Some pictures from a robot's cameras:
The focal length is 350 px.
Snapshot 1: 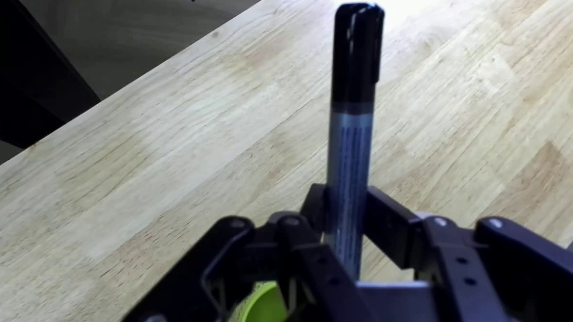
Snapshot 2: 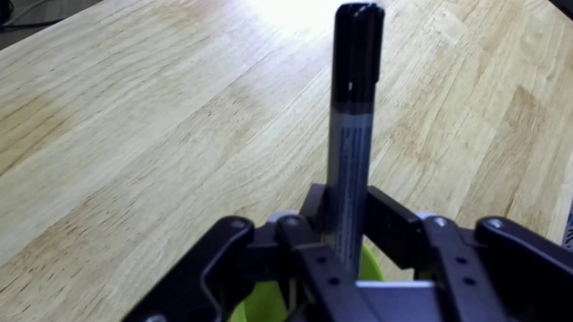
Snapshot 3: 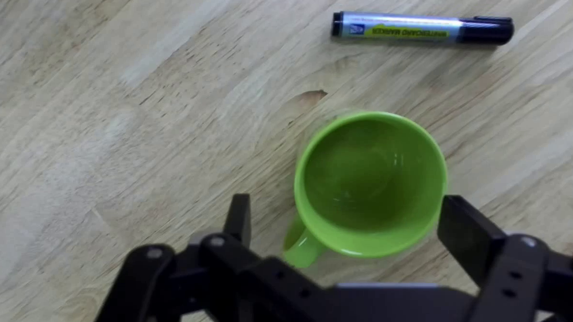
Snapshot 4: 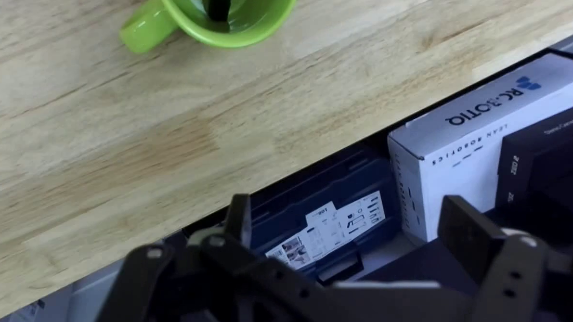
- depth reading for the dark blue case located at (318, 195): 0.731 m
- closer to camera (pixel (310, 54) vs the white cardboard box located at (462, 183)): pixel (310, 54)
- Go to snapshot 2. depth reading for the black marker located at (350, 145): 0.145 m
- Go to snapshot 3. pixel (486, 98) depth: 0.279 m
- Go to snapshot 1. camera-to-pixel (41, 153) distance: 0.360 m
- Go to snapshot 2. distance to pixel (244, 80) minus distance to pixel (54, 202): 0.098 m
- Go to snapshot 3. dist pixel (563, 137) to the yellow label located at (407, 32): 0.152 m
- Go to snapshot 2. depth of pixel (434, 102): 0.420 m
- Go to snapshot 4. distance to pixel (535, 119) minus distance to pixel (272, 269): 0.643 m
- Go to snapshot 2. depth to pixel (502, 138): 0.435 m
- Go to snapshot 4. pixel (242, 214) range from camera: 0.136 m
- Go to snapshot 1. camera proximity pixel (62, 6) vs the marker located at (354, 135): the marker located at (354, 135)
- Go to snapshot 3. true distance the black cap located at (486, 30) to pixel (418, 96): 0.063 m
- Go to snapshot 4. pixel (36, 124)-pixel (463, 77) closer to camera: pixel (36, 124)
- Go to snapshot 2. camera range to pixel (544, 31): 0.579 m
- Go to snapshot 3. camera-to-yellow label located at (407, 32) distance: 0.259 m
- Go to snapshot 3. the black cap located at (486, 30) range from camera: 0.254 m
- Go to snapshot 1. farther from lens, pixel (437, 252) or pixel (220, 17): pixel (220, 17)
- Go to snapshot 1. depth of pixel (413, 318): 0.085 m
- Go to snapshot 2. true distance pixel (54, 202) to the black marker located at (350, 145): 0.218 m
